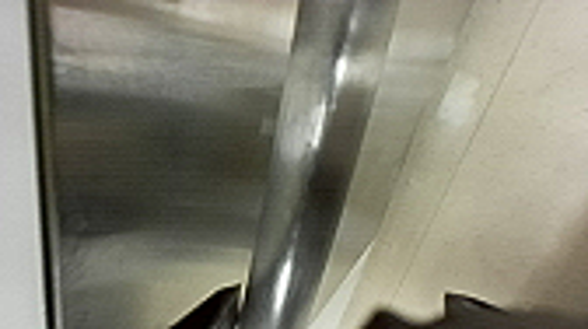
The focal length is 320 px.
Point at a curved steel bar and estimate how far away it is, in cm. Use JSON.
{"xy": [344, 26], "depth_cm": 9.1}
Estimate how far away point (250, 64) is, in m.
0.15
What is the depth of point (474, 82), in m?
0.71
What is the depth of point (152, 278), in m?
0.18
